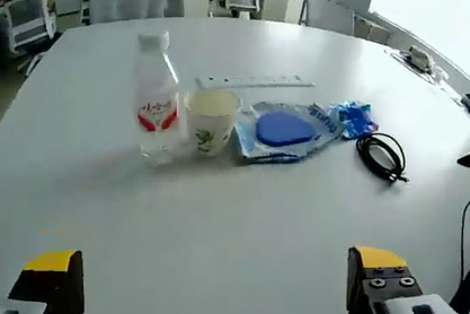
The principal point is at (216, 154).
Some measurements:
[request] Determine the vector, in cm, from the camera's origin to the white power strip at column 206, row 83, with components along x forward, y right, z down.
[reply] (49.3, -1.8, -13.7)
[request] Along the camera axes (x forward, y right, z down), how far is the white paper cup from the camera in each direction? Give signed values in cm.
[reply] (29.1, -1.0, -3.1)
